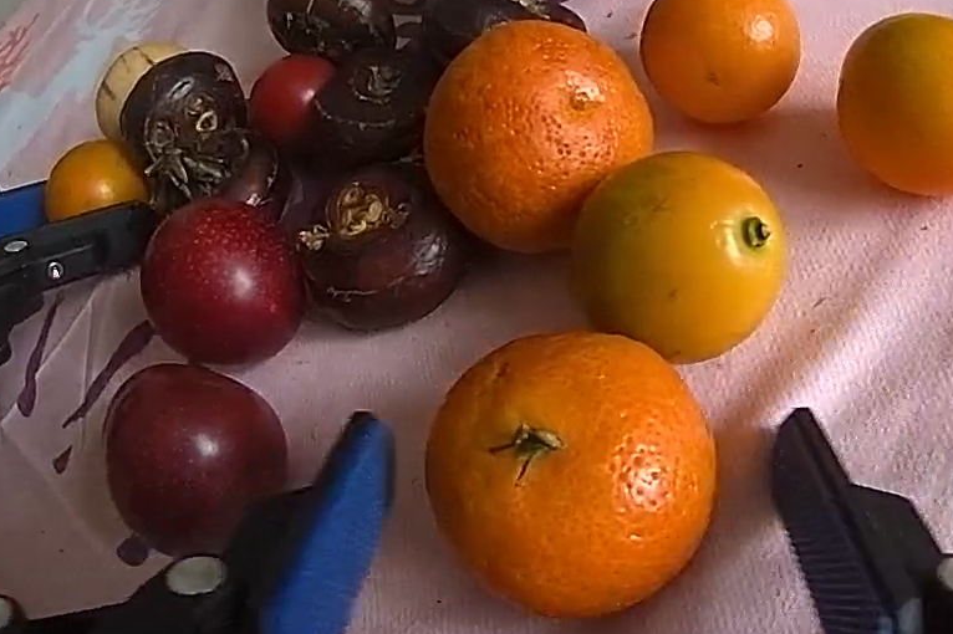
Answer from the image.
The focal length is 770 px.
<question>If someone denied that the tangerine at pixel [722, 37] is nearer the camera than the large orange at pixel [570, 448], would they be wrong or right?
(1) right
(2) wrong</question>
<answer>1</answer>
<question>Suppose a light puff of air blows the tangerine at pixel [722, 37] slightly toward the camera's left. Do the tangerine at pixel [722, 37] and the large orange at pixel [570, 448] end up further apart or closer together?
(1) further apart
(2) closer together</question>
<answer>2</answer>
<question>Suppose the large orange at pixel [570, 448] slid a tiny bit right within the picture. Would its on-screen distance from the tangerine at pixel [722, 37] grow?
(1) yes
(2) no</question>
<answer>2</answer>
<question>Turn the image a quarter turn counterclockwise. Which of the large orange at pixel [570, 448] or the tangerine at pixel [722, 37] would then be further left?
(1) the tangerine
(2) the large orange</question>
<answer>1</answer>
